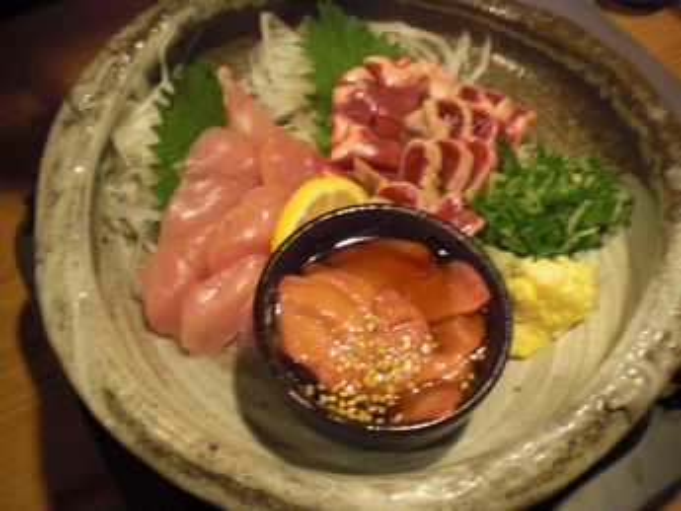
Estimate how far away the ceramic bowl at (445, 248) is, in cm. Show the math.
Opposite edges: (252, 323), (510, 323)
Real span ~ 10.6 cm
Apparent span = 510 - 252 = 258 px
Focal length ~ 750 px
Depth = focal length * real span / apparent span = 750 * 10.6 / 258 = 30.8 cm
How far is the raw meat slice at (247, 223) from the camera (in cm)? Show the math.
Opposite edges: (269, 185), (212, 274)
Real span ~ 4.8 cm
Apparent span = sqrt((269 - 212)**2 + (274 - 185)**2) = 106 px
Depth = focal length * real span / apparent span = 750 * 4.8 / 106 = 34.0 cm
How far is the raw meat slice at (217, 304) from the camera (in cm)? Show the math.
Opposite edges: (266, 255), (184, 349)
Real span ~ 5.5 cm
Apparent span = sqrt((266 - 184)**2 + (349 - 255)**2) = 125 px
Depth = focal length * real span / apparent span = 750 * 5.5 / 125 = 33.0 cm
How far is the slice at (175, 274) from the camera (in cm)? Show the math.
Opposite edges: (209, 226), (158, 333)
Real span ~ 5.3 cm
Apparent span = sqrt((209 - 158)**2 + (333 - 226)**2) = 119 px
Depth = focal length * real span / apparent span = 750 * 5.3 / 119 = 33.4 cm
